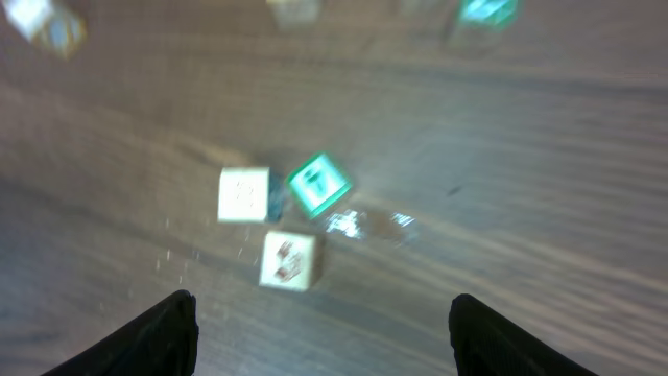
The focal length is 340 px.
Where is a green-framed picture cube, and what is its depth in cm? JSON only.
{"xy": [318, 183], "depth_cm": 19.9}
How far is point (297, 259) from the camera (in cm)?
19.5
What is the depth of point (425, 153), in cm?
22.3
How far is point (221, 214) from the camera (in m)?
0.20
